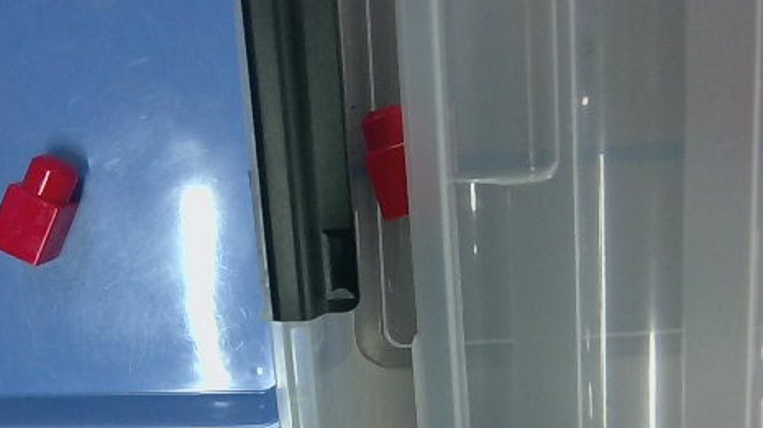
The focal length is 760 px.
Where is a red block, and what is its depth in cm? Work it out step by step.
Position in the image: (36, 210)
Endpoints: (18, 257), (56, 159)
Size in the image = √((56 − 18)² + (257 − 159)²) = 105 px
Physical size ≈ 5.8 cm
Depth = focal length × physical size / size in the image = 760 × 5.8 / 105 = 42.0 cm
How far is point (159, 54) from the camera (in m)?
0.42
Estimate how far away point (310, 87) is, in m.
0.26
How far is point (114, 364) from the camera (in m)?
0.47
